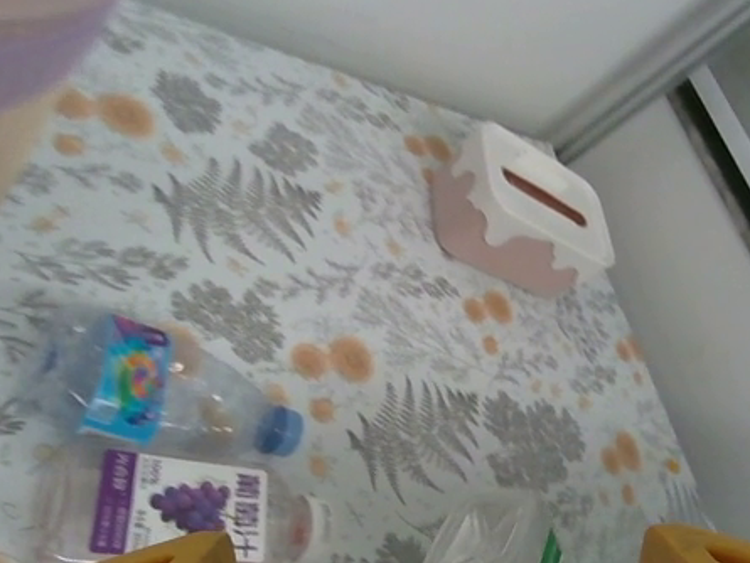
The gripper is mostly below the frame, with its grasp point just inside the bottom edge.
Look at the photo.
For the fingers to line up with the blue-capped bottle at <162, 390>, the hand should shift 150 millimeters to the left.
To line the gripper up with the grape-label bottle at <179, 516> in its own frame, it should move 134 millimeters to the left and 175 millimeters down.
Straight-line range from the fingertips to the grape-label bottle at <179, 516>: 297 millimeters.
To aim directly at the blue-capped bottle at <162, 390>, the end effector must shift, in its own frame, down.
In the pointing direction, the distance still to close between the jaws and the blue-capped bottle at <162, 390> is 242 millimeters.
